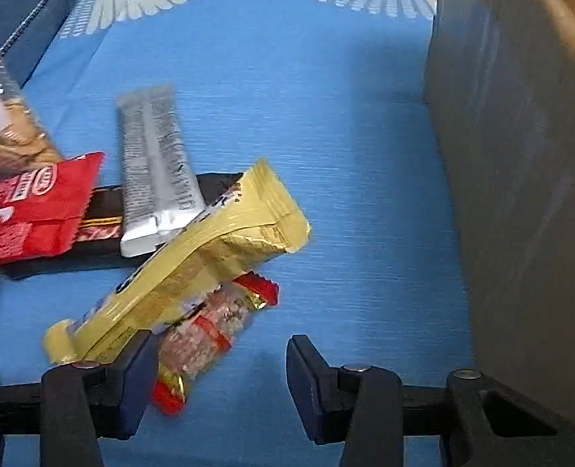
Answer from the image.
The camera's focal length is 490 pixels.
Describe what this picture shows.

A robot gripper's dark fingers are over a blue surface where several wrapped items in yellow, red, silver and black lie in a pile.

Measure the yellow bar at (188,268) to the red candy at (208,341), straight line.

Around 0.032 metres

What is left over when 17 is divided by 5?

A remainder of 2

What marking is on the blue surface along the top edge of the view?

It has pale, ray-like shapes printed on it.

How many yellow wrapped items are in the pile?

There is one yellow wrapped item.

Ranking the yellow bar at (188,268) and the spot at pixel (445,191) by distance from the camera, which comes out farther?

The spot at pixel (445,191)

